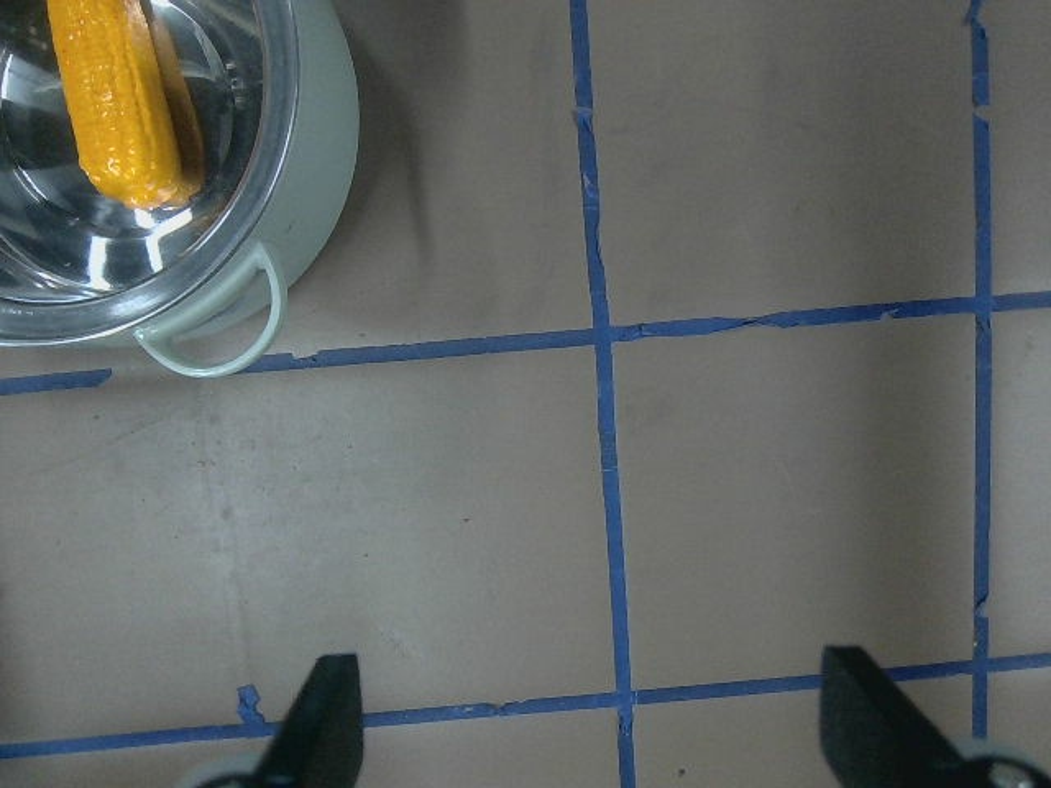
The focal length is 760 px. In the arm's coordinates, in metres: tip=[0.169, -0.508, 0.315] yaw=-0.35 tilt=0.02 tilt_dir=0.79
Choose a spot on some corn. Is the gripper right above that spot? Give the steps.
Corn: at (104, 41)
Going straight down, the gripper lands at: (546, 450)
Offset right in the picture ≈ -0.208 m
Offset up in the picture ≈ 0.212 m
Picture right, in the arm's axes = (cos(yaw), sin(yaw)) = (cos(-0.35), sin(-0.35)) = (0.939, -0.343)
Picture up, in the arm's axes = (-sin(yaw), cos(yaw)) = (0.343, 0.939)
Move = offset right × picture right + offset up × picture up = -0.208 × (0.939, -0.343) + 0.212 × (0.343, 0.939) = (-0.123, 0.270) m
Goal = tip + move = (0.169, -0.508) + (-0.123, 0.270) = (0.046, -0.238) m
Length of the move = √((-0.123)² + 0.270²) = 0.297 m
Lined up (within 0.02 m)? 0.297 ≥ 0.02, so no
